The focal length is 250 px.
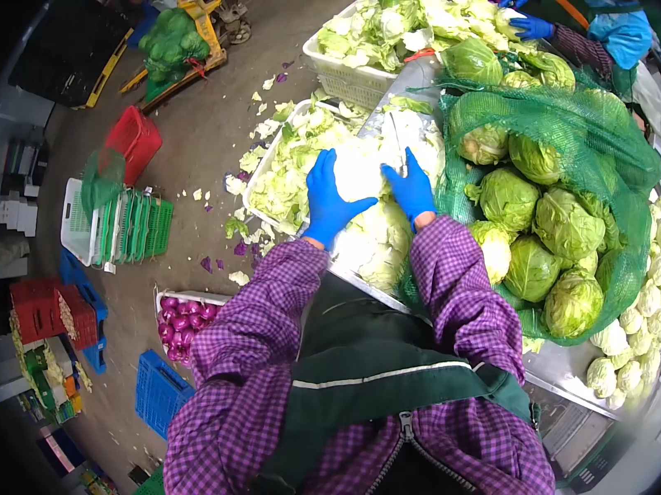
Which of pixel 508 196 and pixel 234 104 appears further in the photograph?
pixel 234 104

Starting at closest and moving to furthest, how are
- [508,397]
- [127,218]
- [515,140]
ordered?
[508,397]
[515,140]
[127,218]

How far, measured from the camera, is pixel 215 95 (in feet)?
4.68

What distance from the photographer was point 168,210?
1438mm

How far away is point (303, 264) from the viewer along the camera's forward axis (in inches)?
15.87

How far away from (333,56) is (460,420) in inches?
39.06

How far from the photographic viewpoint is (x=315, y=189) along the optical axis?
45.9 cm

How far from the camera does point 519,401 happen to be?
161 millimetres

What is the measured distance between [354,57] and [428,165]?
0.46m

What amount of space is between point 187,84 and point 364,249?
191.1cm

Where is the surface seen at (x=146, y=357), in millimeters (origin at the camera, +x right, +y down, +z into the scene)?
(-1500, 881, 1500)

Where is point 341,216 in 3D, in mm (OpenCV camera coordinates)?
(20, -55, 454)

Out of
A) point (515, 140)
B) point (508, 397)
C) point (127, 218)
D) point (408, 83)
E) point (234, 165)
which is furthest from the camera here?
point (234, 165)

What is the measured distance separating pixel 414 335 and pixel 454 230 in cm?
18.1

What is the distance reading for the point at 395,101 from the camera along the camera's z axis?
1.773 ft

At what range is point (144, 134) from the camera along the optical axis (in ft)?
3.98

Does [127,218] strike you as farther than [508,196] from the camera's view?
Yes

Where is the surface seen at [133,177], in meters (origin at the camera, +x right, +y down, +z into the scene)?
(-1.581, -0.540, 1.502)

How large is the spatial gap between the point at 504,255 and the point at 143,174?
2221 millimetres

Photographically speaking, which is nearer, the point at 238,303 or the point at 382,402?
the point at 382,402

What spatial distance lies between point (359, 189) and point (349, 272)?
0.19m

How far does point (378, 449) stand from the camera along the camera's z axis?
13.8cm

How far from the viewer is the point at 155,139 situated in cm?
133.6
